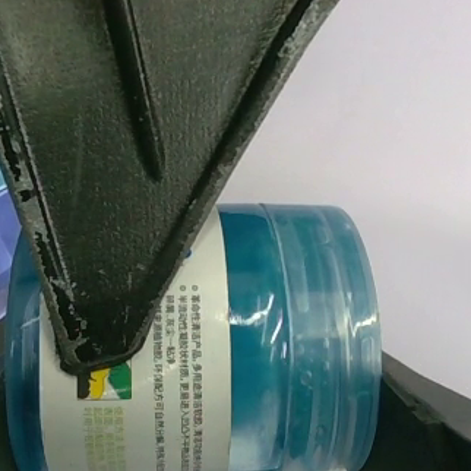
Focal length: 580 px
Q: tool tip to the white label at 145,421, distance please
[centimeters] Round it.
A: Roughly 5 centimeters.
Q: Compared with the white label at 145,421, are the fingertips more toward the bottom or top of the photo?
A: Top.
